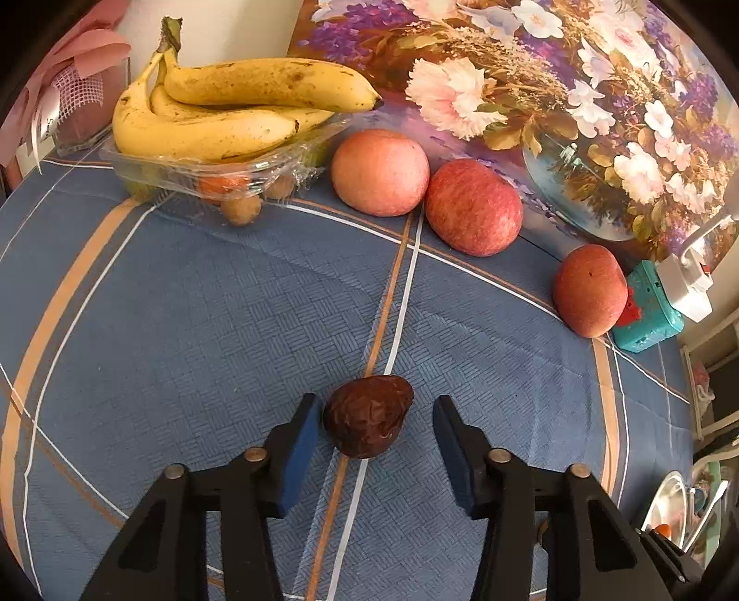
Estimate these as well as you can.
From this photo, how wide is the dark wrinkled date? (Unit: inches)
about 1.3 in
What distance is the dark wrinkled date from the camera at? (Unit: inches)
about 4.4 in
